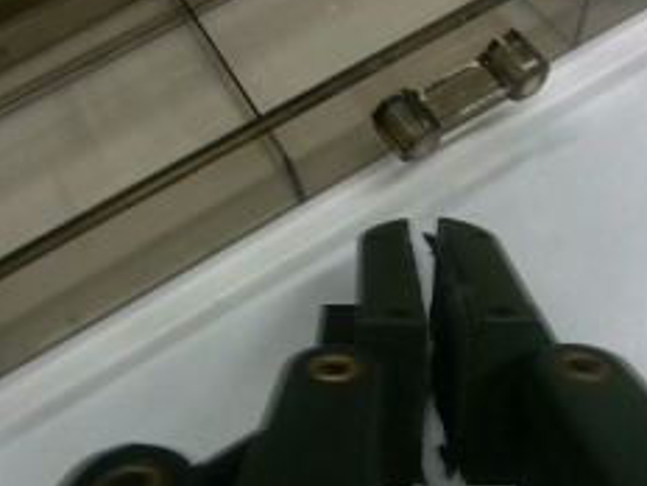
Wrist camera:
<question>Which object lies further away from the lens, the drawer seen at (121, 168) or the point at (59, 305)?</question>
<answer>The drawer seen at (121, 168) is further.</answer>
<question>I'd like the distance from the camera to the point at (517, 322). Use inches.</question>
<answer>Close to 2.6 in.</answer>
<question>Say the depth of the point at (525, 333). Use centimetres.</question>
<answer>I'd say 6.6 cm.</answer>
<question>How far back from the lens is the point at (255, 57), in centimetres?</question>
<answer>I'd estimate 15.2 cm.</answer>
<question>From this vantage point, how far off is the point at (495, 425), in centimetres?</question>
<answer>6.7 cm, roughly.</answer>
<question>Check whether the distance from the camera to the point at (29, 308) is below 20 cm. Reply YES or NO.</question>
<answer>YES</answer>
